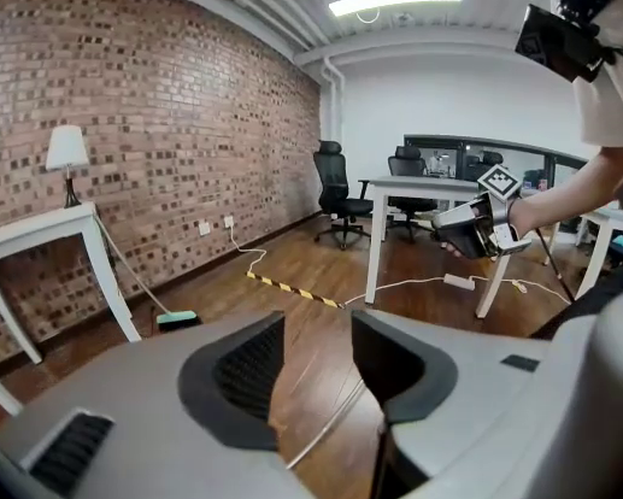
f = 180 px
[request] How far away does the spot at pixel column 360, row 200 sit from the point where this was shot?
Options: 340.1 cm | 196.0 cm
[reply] 196.0 cm
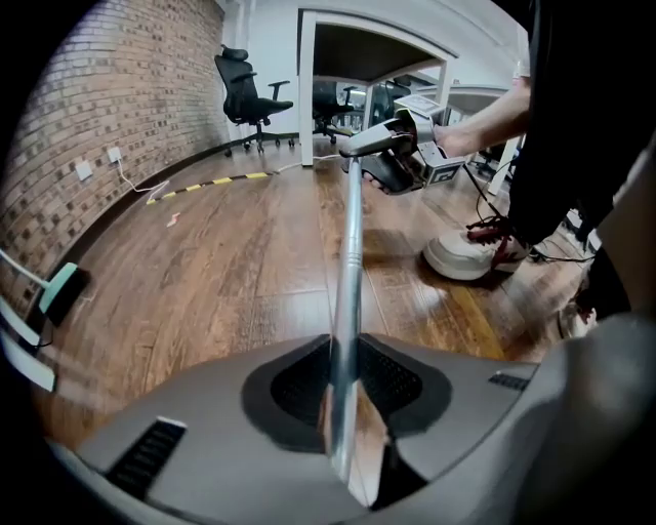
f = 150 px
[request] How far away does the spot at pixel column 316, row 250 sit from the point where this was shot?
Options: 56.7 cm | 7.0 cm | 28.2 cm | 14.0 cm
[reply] 28.2 cm
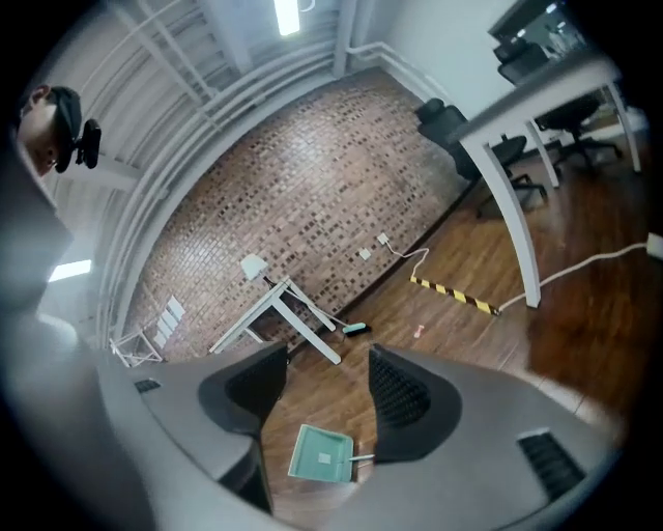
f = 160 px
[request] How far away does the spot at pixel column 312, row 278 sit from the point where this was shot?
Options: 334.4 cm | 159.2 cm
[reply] 159.2 cm
